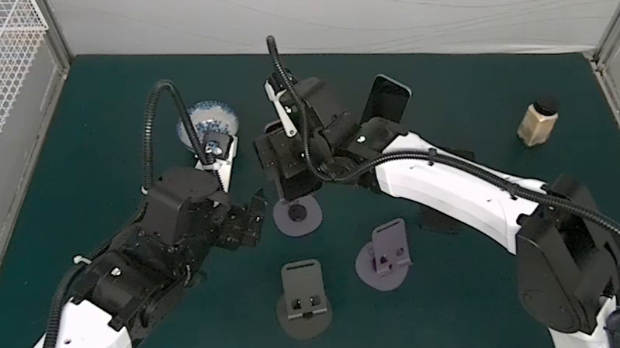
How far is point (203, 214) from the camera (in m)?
0.580
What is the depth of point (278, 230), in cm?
97.7
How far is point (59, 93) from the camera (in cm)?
120.2
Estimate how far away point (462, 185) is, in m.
0.583
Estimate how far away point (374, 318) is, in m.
0.885
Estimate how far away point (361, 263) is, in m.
0.945
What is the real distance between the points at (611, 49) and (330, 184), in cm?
88.3
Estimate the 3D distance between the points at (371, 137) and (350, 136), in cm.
2.9
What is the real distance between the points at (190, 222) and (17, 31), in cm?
38.5
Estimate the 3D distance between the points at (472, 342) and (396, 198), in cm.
34.7
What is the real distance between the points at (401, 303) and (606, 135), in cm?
55.3
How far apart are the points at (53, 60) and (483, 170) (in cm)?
101.0
